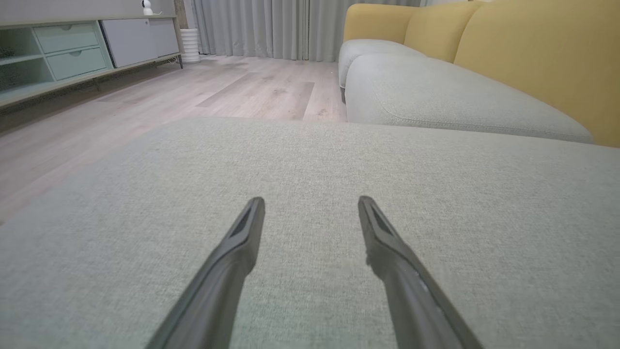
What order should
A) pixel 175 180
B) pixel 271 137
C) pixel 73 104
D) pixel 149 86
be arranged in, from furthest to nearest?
pixel 149 86
pixel 73 104
pixel 271 137
pixel 175 180

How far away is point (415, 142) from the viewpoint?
319 mm

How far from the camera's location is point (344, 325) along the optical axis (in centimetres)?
13.4

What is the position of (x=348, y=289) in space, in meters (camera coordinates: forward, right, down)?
(0.149, 0.024, 0.065)

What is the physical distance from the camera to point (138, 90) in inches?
70.91

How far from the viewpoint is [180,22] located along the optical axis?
2.590 m

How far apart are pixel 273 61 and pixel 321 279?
3.477 metres

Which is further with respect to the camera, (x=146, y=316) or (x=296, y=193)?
(x=296, y=193)

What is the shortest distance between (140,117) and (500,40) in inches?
74.00

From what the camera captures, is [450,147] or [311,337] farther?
[450,147]

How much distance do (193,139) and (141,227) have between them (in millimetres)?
167

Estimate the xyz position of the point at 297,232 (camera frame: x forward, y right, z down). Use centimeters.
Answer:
(18.3, -1.0, 3.5)

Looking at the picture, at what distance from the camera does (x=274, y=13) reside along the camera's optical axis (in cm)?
304.7

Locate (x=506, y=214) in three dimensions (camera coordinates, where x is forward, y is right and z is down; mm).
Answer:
(201, 170, 24)

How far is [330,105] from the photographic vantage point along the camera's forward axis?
1.649 metres

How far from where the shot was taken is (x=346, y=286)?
151 mm

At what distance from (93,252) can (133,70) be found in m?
2.902

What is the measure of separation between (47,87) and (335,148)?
1.907 metres

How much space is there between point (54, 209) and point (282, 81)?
2233 millimetres

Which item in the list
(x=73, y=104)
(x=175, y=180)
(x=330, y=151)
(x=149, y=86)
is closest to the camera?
(x=175, y=180)

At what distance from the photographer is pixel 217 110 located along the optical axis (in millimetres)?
1482

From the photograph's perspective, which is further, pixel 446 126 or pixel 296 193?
pixel 446 126

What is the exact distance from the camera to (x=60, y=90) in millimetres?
1653
